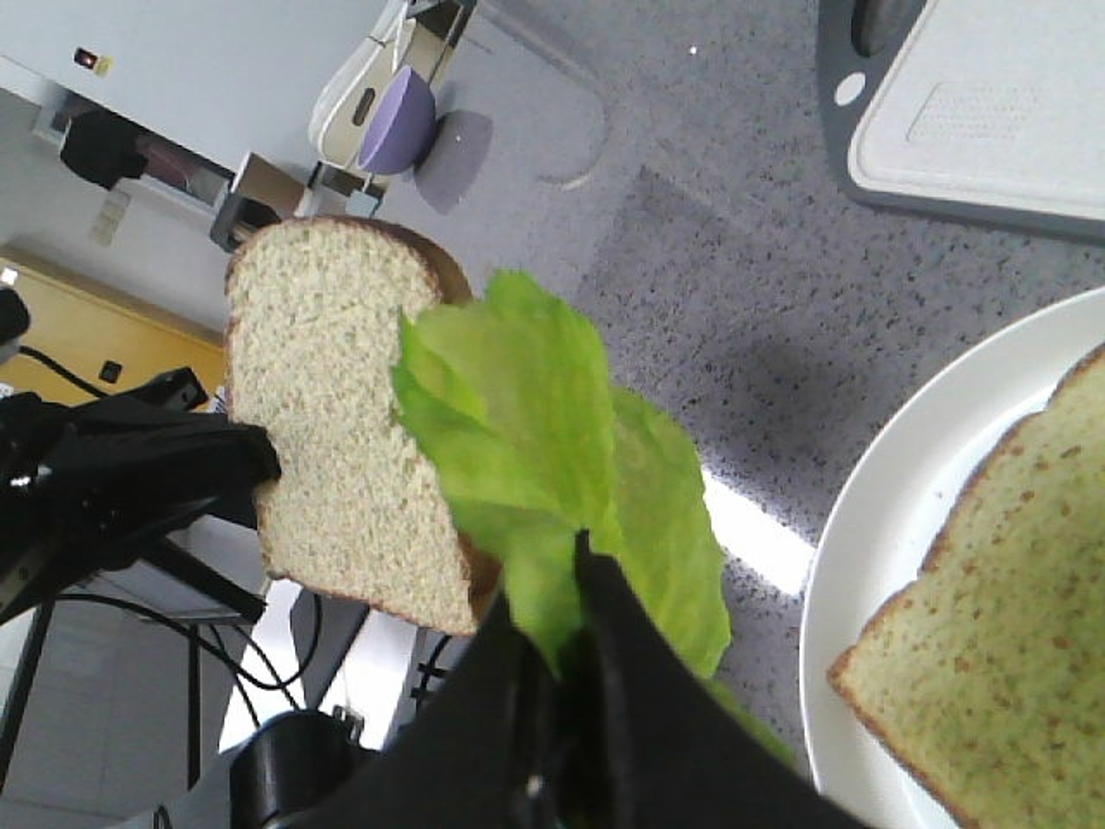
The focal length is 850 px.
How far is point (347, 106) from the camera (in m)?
1.33
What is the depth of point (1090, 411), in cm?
21.8
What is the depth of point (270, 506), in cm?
32.7
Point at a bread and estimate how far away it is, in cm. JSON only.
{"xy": [354, 522], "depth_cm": 30.5}
